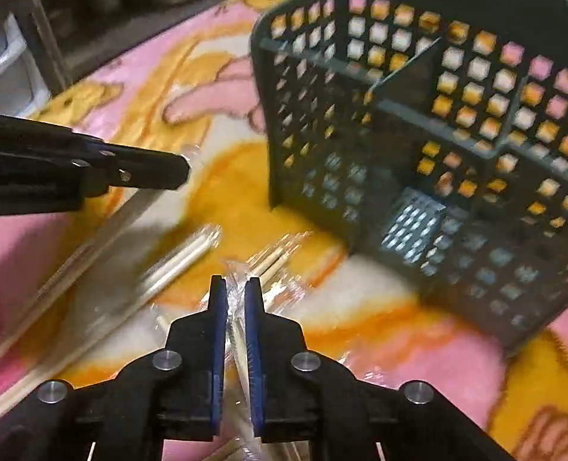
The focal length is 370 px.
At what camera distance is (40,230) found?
0.748 feet

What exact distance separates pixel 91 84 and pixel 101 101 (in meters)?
0.06

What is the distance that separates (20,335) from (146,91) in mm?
260

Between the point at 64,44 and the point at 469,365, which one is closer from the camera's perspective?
the point at 469,365

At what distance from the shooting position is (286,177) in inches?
8.13

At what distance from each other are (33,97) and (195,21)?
1.868ft

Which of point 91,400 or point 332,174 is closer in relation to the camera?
point 91,400

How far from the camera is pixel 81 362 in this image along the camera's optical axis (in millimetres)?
172

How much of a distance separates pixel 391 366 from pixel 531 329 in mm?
77

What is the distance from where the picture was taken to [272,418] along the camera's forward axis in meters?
0.07

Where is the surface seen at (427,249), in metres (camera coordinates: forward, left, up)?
(0.176, -0.073, -0.011)

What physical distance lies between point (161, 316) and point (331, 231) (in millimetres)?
108

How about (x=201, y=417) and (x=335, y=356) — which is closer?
(x=201, y=417)

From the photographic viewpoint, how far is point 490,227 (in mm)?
135

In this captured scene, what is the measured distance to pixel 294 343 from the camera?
0.305 ft

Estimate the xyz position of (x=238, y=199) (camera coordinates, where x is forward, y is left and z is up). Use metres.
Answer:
(0.237, 0.029, 0.020)

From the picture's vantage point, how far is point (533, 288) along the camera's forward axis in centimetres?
13.8

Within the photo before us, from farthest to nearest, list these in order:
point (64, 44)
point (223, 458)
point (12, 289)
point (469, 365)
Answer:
point (64, 44) → point (12, 289) → point (469, 365) → point (223, 458)

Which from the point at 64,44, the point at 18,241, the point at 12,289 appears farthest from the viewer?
the point at 64,44

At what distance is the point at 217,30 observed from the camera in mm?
413

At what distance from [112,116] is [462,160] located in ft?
1.00

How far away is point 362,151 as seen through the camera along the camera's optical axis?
159 millimetres

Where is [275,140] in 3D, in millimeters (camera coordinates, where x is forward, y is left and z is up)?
(187, 4, 47)
